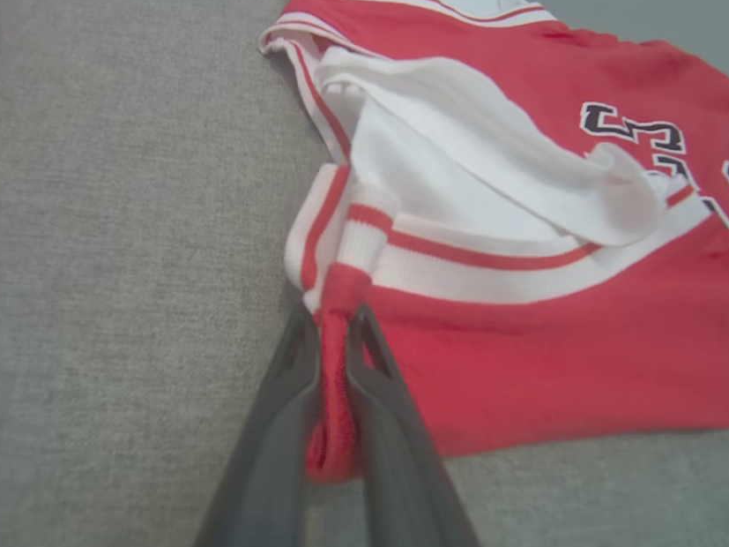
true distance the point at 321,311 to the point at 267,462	4 centimeters
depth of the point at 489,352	12 centimeters
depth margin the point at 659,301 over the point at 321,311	4 centimeters
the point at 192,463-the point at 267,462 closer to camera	The point at 267,462
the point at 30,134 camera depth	12 centimeters
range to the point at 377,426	7 centimeters
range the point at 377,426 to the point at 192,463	5 centimeters
